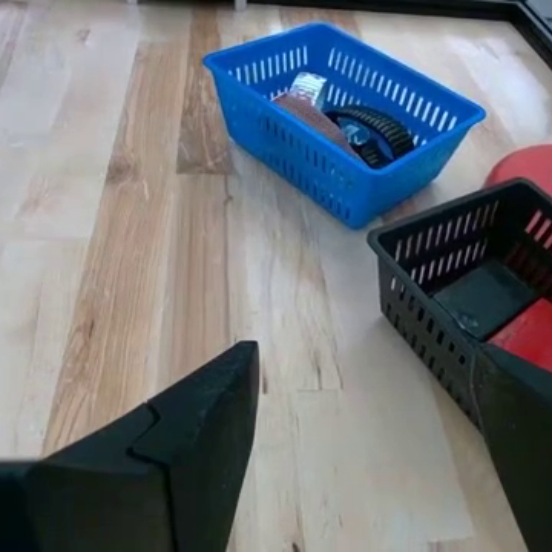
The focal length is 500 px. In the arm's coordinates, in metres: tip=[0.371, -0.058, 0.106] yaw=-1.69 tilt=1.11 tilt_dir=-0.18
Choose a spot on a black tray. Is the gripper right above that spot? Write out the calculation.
Black tray: at (482, 298)
Where the gripper would land: (311, 531)
Error right in the picture ~ 0.088 m
Error up in the picture ~ 0.113 m
Picture right, in the arm's axes = (cos(yaw), sin(yaw)) = (cos(-1.69), sin(-1.69)) = (-0.119, -0.993)
Picture up, in the arm's axes = (-sin(yaw), cos(yaw)) = (0.993, -0.119)
Move = error right * picture right + error up * picture up = 0.088 * (-0.119, -0.993) + 0.113 * (0.993, -0.119) = (0.102, -0.101) m
Target = tip + move = (0.371, -0.058) + (0.102, -0.101) = (0.473, -0.159) m
Length of the move = sqrt(0.102**2 + (-0.101)**2) = 0.144 m
Lined up (within 0.02 m)? 0.144 >= 0.02, so no
